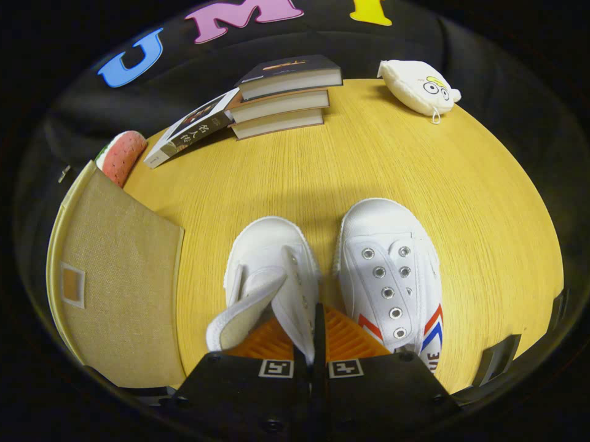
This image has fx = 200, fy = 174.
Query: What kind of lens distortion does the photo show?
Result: Wide-angle fisheye distortion
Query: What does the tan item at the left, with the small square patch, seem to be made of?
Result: Woven fabric
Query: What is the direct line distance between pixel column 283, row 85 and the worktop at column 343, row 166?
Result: 18.2 cm.
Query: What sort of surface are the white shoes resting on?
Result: They are resting on a yellowish tabletop with a wood-grain look.
